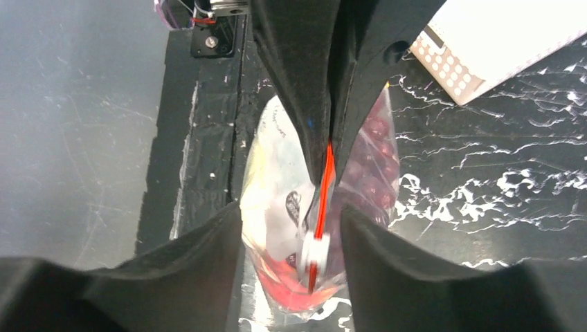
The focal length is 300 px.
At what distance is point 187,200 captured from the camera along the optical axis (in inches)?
15.87

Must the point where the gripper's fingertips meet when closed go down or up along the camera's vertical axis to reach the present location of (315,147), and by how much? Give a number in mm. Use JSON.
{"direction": "up", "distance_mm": 28}

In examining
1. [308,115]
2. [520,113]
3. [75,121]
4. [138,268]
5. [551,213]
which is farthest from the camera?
[75,121]

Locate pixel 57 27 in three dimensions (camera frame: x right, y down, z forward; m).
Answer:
(-0.418, -0.250, 0.523)

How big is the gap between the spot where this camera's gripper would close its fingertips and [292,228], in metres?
0.021

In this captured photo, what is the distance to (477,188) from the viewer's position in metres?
0.363

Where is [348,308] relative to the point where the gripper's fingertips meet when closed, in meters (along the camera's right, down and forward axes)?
(0.065, 0.142, 0.194)

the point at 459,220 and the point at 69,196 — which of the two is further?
the point at 69,196

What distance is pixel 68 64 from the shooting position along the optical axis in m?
0.495

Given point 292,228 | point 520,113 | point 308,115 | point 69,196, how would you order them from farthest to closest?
point 69,196 → point 520,113 → point 292,228 → point 308,115

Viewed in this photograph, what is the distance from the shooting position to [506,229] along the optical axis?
0.347m

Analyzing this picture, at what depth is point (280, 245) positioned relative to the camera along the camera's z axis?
17.2 centimetres

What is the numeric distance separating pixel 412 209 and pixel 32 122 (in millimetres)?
583

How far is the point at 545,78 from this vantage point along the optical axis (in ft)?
1.286

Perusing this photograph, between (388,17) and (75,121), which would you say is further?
(75,121)

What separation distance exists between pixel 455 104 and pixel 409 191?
0.448 ft

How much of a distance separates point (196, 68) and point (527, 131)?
18.39 inches

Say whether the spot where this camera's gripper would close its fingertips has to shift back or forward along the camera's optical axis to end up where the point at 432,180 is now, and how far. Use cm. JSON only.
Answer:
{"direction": "forward", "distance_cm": 22.3}

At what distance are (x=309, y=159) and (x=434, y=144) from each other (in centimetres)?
30.6

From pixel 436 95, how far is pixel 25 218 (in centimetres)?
60.2

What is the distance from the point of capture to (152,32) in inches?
19.38

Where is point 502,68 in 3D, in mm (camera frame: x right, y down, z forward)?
(219, -106, 312)

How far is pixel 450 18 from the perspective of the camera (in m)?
0.337

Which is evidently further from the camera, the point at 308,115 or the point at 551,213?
the point at 551,213

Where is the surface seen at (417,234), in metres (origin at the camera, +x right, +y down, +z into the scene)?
(0.147, 0.078, 0.357)

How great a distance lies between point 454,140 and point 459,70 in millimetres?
86

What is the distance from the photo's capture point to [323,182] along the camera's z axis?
13.1 centimetres
